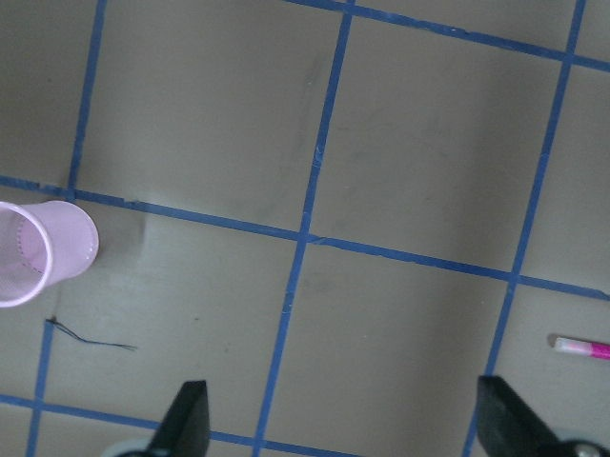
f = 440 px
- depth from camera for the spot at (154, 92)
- 45.1 cm.
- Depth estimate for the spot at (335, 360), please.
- 48.9 cm.
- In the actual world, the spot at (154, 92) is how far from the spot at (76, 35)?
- 9.4 cm.
